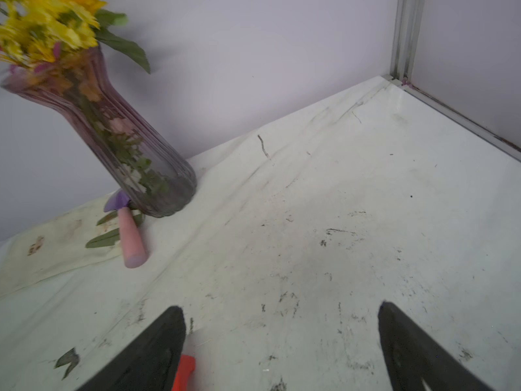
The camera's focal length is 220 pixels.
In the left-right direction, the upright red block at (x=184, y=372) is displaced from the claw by nine centimetres to the left.
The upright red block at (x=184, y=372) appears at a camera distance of twenty-one centimetres.
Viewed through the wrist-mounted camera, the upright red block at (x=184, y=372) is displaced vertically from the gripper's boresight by fifteen centimetres down.
